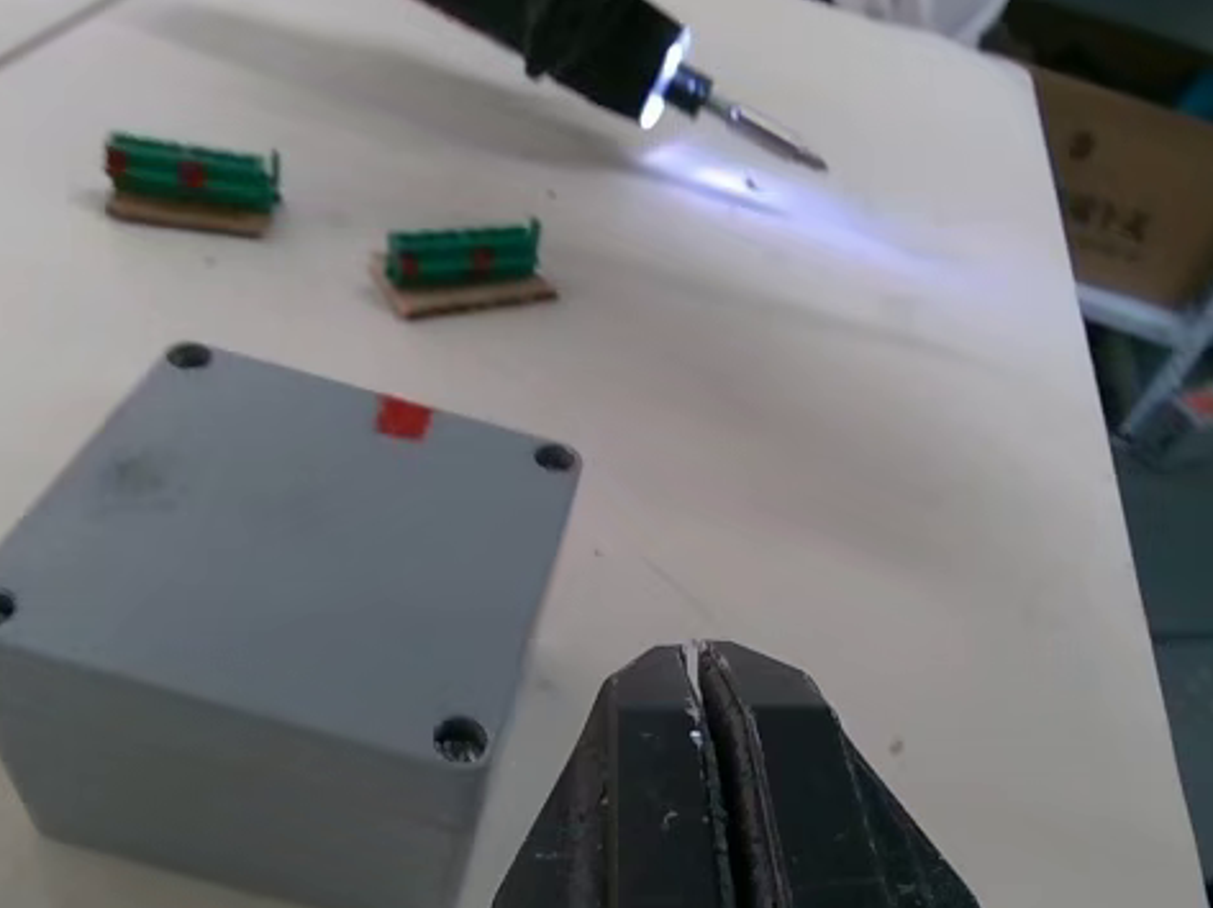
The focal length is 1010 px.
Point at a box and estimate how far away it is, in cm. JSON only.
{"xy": [242, 647], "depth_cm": 13.9}
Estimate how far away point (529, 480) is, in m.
0.176
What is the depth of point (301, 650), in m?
0.142
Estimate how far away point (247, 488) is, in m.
0.161
